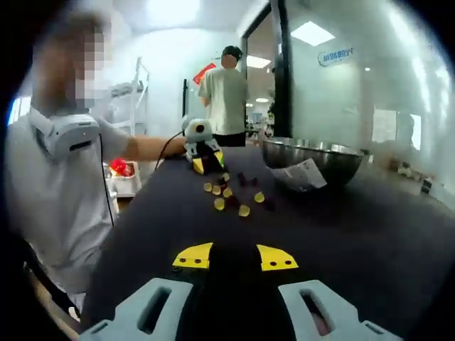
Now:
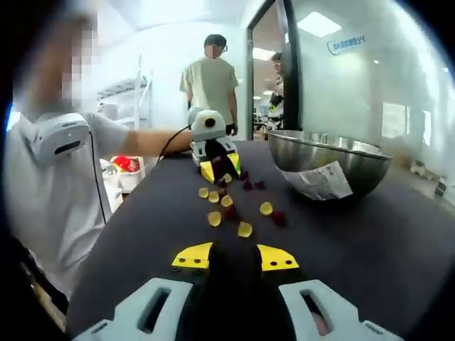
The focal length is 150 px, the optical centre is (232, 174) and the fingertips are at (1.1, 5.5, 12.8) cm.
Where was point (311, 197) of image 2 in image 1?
[294, 189]
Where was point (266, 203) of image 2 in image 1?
[259, 193]
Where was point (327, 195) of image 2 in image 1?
[307, 186]
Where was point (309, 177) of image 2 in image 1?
[291, 172]
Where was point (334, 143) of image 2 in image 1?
[315, 146]
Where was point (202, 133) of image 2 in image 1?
[194, 137]
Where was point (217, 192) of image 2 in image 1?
[219, 187]
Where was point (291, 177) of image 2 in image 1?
[278, 173]
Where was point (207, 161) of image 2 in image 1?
[198, 158]
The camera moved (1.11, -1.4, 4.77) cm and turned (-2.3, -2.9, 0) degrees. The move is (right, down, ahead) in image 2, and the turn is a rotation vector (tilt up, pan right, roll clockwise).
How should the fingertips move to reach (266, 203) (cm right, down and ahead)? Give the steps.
In image 1: (259, 193)
Lens distortion: small
Corrected for the turn = (259, 193) rotated by (2.3, 2.9, 0) degrees = (267, 187)
Disparity in y = 187 - 203 = -16 px
Pixels from centre = 187 - 174 = 13 px
Depth = (focal length · move down - pixels from centre · move ahead) / disparity = (150 · (-1.4) - 13 · 4.77) / (-16) = (-210 - 62.01) / (-16) = -272.01 / (-16) = 17.0 cm
Right of the camera ≈ 4.0 cm
Down from the camera ≈ 3.5 cm
From the fingertips = (right, down, depth) - fingertips = (4.0, 3.5, 17.0) - (1.1, 5.5, 12.8) = (2.9, -2.0, 4.2) cm
Would the fingertips close on that exact spot? no
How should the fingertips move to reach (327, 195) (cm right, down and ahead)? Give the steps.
In image 1: (307, 186)
Lens distortion: too large to triangulate
Depth ≈ 14.5 cm
Right of the camera ≈ 10.7 cm
Down from the camera ≈ 2.5 cm
From the fingertips = (right, down, depth) - fingertips = (10.7, 2.5, 14.5) - (1.1, 5.5, 12.8) = (9.6, -3.0, 1.7) cm
Would the fingertips close on that exact spot? no
